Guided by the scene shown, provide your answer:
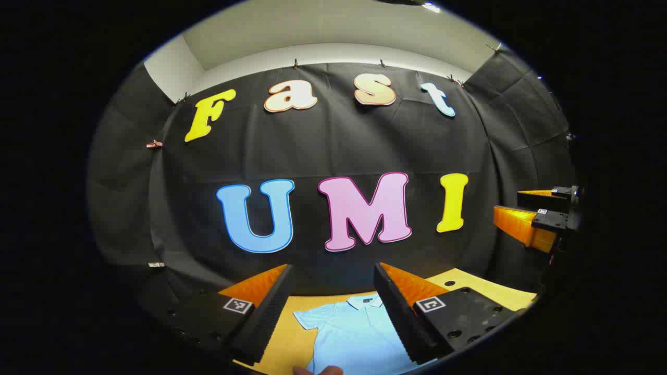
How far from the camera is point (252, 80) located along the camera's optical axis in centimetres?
58.2

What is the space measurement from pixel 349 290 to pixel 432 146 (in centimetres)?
81.2

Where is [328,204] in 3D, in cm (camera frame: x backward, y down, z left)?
(-60.5, 5.1, 1.7)

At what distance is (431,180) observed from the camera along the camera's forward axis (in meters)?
0.61

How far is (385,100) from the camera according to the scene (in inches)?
23.57

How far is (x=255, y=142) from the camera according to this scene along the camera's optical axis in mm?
594

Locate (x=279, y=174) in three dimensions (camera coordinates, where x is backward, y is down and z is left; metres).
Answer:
(-0.597, -0.076, 0.200)

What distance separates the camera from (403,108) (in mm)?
599

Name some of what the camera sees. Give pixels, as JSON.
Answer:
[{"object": "yellow table", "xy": [292, 338]}, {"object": "light blue polo shirt", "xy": [349, 336]}]

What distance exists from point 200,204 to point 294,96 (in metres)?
0.68

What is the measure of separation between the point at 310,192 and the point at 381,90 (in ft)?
1.97

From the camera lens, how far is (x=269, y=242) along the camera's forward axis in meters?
0.59

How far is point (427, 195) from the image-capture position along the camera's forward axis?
61.2 centimetres

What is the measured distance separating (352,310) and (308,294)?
8.65 inches

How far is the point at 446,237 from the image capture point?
622 millimetres
